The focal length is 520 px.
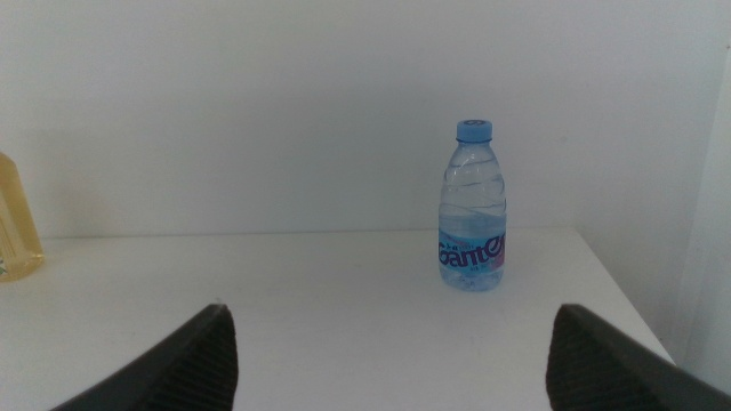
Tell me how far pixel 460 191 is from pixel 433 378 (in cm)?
16.8

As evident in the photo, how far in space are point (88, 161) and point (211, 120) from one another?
172mm

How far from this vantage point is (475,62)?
56.7cm

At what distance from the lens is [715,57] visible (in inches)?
21.71

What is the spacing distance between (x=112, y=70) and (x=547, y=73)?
49.0 centimetres

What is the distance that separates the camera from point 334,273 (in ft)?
1.831

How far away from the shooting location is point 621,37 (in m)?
0.550

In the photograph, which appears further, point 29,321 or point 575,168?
point 575,168

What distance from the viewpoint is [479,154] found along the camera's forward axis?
1.527 ft

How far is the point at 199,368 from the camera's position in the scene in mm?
96

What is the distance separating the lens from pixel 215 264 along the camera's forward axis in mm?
587

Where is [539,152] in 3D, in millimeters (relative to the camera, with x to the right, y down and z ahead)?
(203, -62, 604)

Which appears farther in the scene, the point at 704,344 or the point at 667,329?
the point at 667,329

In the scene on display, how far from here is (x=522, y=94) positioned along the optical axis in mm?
578

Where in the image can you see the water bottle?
[473,211]

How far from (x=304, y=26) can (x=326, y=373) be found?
1.190 ft

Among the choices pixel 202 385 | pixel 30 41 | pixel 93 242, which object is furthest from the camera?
pixel 93 242

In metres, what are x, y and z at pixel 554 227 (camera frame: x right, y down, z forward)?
(0.233, 0.028, 0.640)
